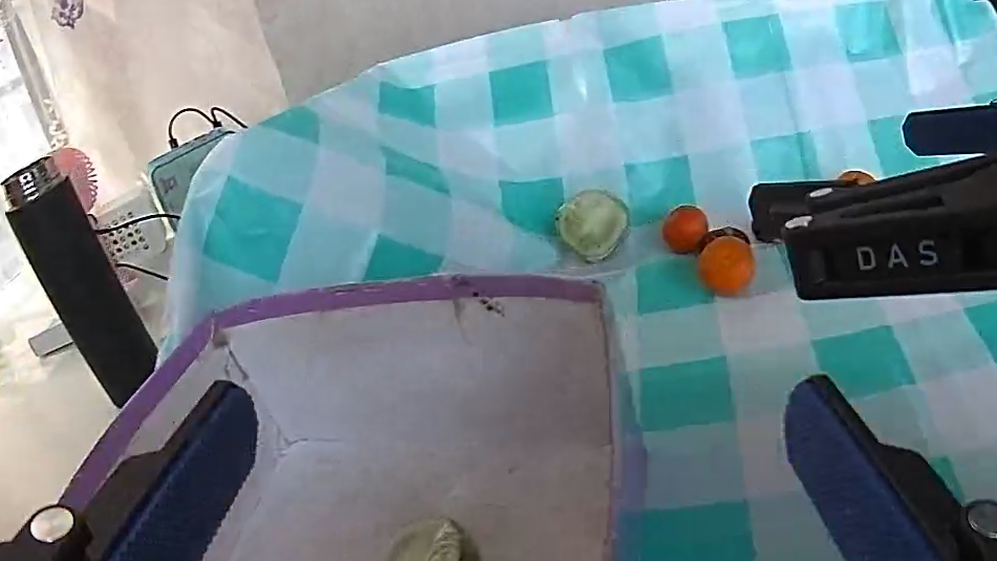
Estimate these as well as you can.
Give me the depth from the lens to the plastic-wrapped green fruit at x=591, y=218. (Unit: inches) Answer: 20.7 inches
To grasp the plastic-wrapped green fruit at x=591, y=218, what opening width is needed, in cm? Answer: 5.7 centimeters
